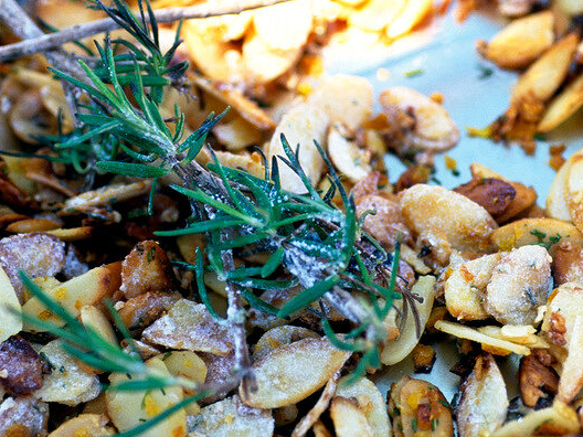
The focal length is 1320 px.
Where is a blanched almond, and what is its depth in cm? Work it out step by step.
Location: (573, 336)
Edge pixels: (572, 286), (573, 398)
Apparent size = √((573 - 572)² + (398 - 286)²) = 112 px
True size ≈ 1.9 cm
Depth = focal length × true size / apparent size = 1320 × 1.9 / 112 = 22.4 cm
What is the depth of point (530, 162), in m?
0.27
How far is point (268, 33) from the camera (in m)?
0.28
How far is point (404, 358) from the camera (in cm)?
23.6
